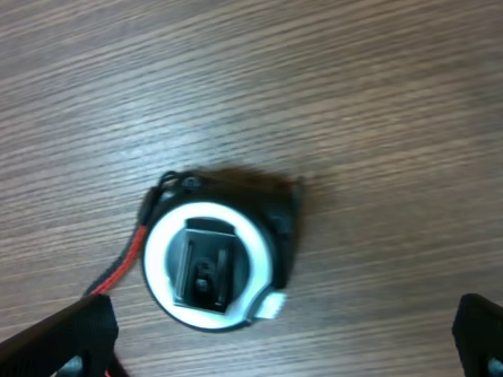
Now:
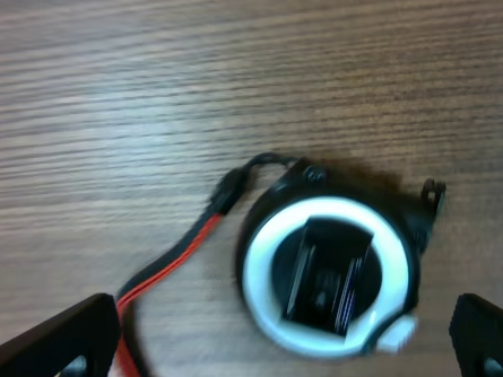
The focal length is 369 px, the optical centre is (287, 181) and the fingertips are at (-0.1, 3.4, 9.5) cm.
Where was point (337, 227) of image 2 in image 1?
[209, 225]
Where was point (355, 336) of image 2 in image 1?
[237, 312]
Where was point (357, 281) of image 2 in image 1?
[226, 266]
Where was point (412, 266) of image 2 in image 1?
[274, 250]
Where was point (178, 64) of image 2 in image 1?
[101, 109]
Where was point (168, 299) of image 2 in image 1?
[122, 301]
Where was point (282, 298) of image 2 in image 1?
[175, 288]
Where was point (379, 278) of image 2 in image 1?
[247, 262]
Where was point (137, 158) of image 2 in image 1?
[82, 188]
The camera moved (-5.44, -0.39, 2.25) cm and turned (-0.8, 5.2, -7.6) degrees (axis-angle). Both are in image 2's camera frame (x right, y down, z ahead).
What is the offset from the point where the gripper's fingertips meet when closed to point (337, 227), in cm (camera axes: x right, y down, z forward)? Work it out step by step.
Same point in image 1: (209, 225)
Lens distortion: small
Without the rotation = (209, 225) rotated by (0.8, -5.2, 7.6) degrees = (168, 208)
Shift in x = 168 − 337 = -169 px
Pixels from centre = 168 − 287 = -119 px
Depth = (focal length × move right − pixels from centre × move ahead) ÷ shift = (369 × (-5.44) − (-119) × 2.25) ÷ (-169) = (-2007.36 − (-267.75)) ÷ (-169) = -1739.61 ÷ (-169) = 10.3 cm
Right of the camera = (x − centre x) × depth ÷ focal length = (337 − 287) × 10.3 ÷ 369 = 1.4 cm
Down from the camera = (y − centre y) × depth ÷ focal length = (227 − 181) × 10.3 ÷ 369 = 1.3 cm
Offset = (right, down, depth) − fingertips = (1.4, 1.3, 10.3) − (-0.1, 3.4, 9.5) = (1.5, -2.1, 0.8) cm
Is that point where the fingertips would close? no
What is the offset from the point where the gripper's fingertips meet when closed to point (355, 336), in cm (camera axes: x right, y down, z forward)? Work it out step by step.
Same point in image 1: (237, 312)
Lens distortion: small
Without the rotation = (237, 312) rotated by (0.8, -5.2, 7.6) degrees = (186, 299)
Shift in x = 186 − 355 = -169 px
Pixels from centre = 186 − 287 = -101 px
Depth = (focal length × move right − pixels from centre × move ahead) ÷ shift = (369 × (-5.44) − (-101) × 2.25) ÷ (-169) = (-2007.36 − (-227.25)) ÷ (-169) = -1780.11 ÷ (-169) = 10.5 cm
Right of the camera = (x − centre x) × depth ÷ focal length = (355 − 287) × 10.5 ÷ 369 = 1.9 cm
Down from the camera = (y − centre y) × depth ÷ focal length = (336 − 181) × 10.5 ÷ 369 = 4.4 cm
Offset = (right, down, depth) − fingertips = (1.9, 4.4, 10.5) − (-0.1, 3.4, 9.5) = (2.0, 1.0, 1.0) cm
Is that point where the fingertips would close? maybe
